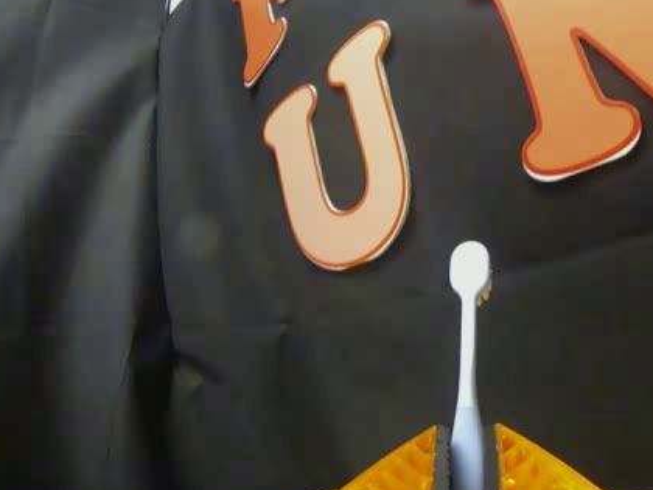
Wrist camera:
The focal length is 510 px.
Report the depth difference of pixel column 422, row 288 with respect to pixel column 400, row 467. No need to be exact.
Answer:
Depth difference is 18 inches.
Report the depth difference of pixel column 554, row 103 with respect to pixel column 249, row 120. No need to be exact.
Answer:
Depth difference is -18 inches.
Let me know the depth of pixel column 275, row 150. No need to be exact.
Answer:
The camera is 32 inches from pixel column 275, row 150.
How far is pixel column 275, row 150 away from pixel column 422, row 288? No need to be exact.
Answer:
Approximately 15 inches.
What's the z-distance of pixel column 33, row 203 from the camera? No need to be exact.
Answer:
Around 34 inches.
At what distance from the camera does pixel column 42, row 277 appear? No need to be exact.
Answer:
33 inches, roughly.
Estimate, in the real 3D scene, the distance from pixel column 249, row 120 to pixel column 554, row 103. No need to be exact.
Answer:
I'd say 23 inches.
